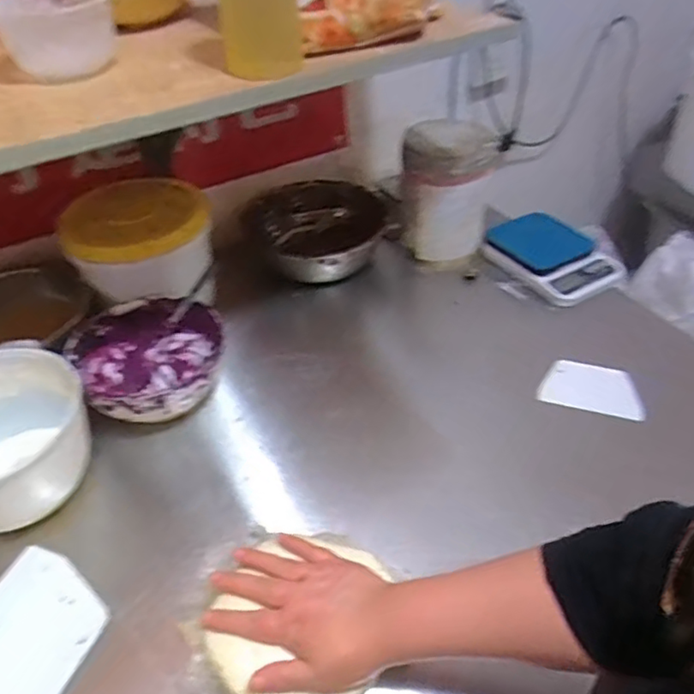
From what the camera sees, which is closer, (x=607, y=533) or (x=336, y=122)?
(x=607, y=533)

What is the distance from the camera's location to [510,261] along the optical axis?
0.939m

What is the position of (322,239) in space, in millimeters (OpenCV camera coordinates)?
(-42, -186, 1048)

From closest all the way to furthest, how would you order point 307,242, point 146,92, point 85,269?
point 146,92
point 85,269
point 307,242

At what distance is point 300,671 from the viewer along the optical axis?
464mm

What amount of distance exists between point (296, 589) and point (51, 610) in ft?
0.827

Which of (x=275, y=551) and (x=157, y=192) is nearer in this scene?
(x=275, y=551)

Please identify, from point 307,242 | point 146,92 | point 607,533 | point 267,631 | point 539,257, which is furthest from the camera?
point 307,242

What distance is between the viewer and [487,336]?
0.952 meters

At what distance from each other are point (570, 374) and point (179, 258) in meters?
0.533

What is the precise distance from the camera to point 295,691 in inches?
18.27

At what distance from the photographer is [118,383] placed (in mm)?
763

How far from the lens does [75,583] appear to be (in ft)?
1.920

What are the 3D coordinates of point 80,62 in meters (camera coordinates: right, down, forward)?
(-0.254, -0.271, 0.576)

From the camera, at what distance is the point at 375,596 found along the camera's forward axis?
471mm

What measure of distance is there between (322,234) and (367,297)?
5.74 inches

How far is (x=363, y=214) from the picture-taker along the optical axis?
1.012 m

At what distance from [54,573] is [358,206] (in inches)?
27.14

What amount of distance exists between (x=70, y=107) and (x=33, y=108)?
0.106 feet

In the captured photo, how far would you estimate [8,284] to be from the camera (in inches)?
32.19

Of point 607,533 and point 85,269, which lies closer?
point 607,533

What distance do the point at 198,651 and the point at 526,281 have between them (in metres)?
0.669

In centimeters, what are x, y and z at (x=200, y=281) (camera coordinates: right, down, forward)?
(-19.7, -8.8, 81.1)
